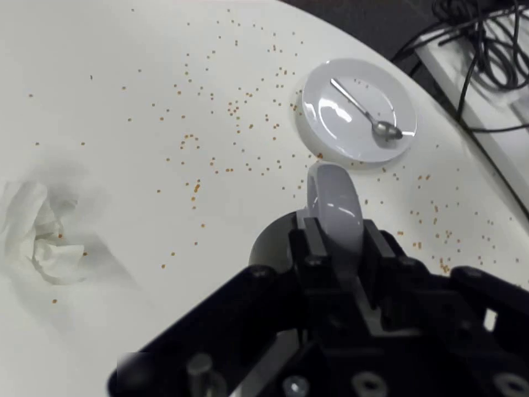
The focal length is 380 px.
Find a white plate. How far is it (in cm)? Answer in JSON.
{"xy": [324, 138], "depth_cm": 55.2}
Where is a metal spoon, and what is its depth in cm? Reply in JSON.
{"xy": [355, 102], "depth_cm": 59.9}
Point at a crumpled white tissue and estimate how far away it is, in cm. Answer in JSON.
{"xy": [34, 237], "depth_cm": 41.6}
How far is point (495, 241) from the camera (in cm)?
56.3
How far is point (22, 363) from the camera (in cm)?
39.5
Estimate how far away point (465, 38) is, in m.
0.645
